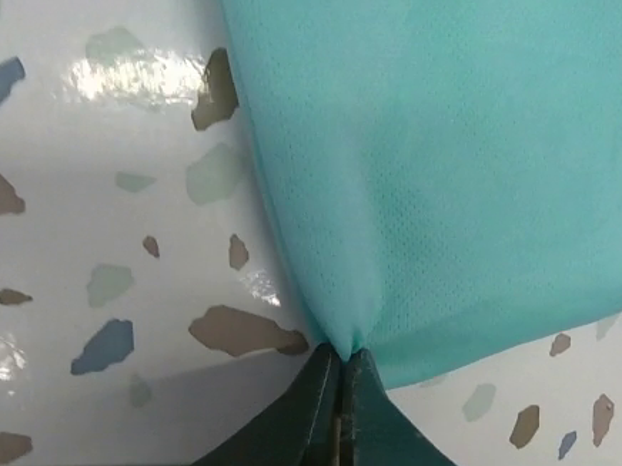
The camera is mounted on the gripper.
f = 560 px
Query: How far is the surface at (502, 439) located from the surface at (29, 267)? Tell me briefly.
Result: ~14.9 cm
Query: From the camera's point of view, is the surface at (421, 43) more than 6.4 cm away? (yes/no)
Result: yes
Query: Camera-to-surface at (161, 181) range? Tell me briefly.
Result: Depth: 13.1 cm.
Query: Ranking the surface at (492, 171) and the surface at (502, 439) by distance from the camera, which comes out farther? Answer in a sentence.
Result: The surface at (502, 439), it's more distant.
